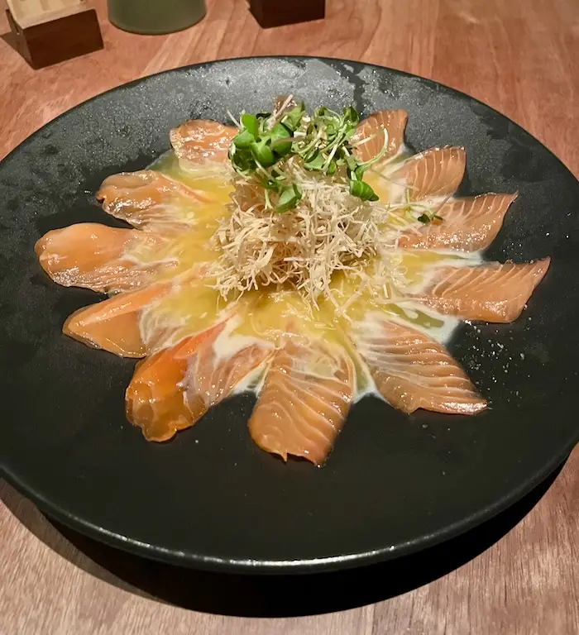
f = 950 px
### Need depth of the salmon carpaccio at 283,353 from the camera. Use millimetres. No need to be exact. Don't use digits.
Three hundred eighty millimetres

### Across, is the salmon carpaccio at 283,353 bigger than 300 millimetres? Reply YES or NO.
NO

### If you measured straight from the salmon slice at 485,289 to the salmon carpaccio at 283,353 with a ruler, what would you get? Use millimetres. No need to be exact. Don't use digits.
Ninety millimetres

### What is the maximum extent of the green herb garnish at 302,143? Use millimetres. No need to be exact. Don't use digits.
Sixty-four millimetres

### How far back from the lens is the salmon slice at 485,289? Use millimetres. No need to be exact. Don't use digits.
Three hundred ninety-seven millimetres

